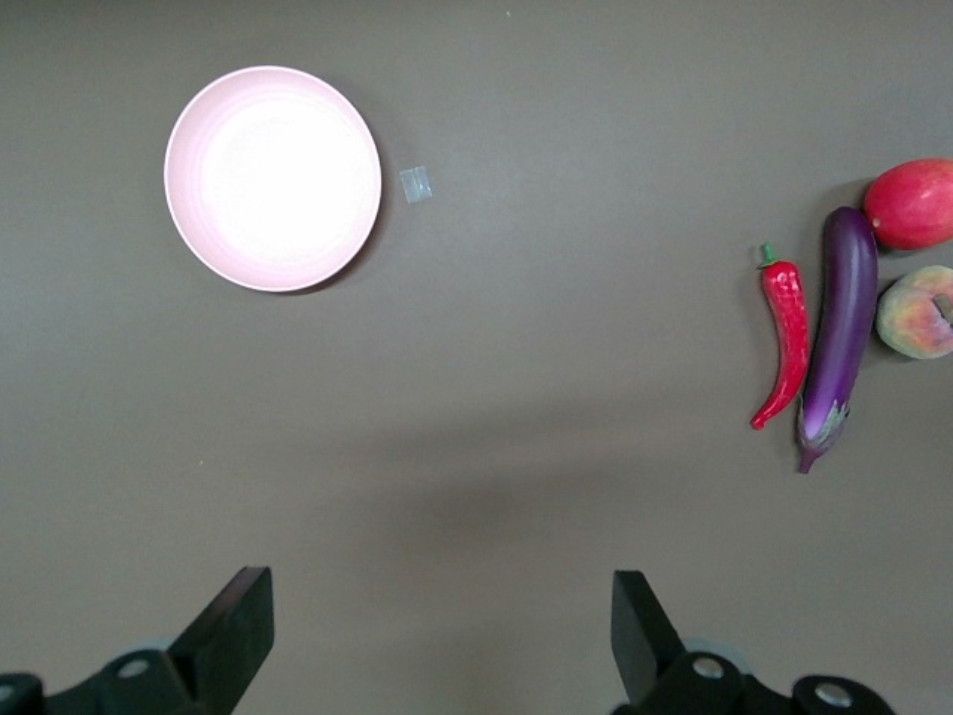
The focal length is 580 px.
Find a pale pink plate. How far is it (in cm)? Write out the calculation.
Position in the image: (276, 178)
Endpoints: (192, 99), (352, 259)
Apparent size = sqrt((352 - 192)**2 + (259 - 99)**2) = 226 px
Physical size ~ 20.0 cm
Distance = focal length * physical size / apparent size = 580 * 20.0 / 226 = 51.3 cm
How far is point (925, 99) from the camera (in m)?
0.520
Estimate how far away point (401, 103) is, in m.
0.530
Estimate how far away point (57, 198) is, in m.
0.549
